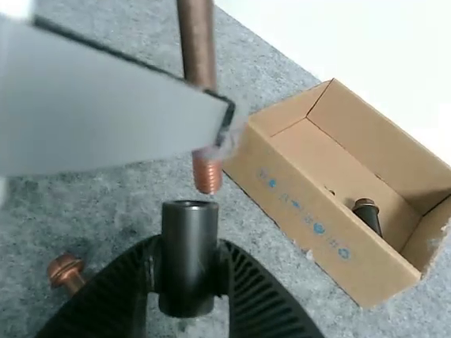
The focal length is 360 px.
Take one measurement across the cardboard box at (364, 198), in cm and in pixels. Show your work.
True size ≈ 15.1 cm
Endpoints: (270, 107), (431, 262)
Size in pixels = sqrt((431 - 270)^2 + (262 - 107)^2) = 223 px
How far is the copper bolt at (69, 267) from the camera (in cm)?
16.8
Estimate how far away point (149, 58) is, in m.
0.352
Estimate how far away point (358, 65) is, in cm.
41.8
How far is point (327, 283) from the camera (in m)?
0.243
